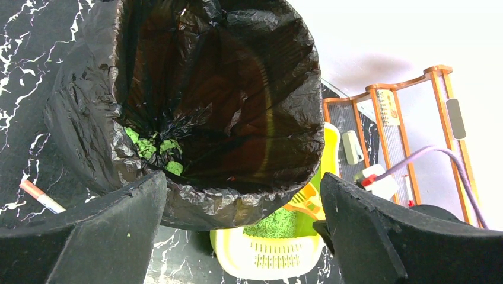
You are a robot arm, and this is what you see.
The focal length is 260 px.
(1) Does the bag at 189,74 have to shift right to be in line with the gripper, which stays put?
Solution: yes
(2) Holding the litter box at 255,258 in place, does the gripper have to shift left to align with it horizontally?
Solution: no
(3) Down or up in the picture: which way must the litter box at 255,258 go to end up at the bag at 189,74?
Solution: up
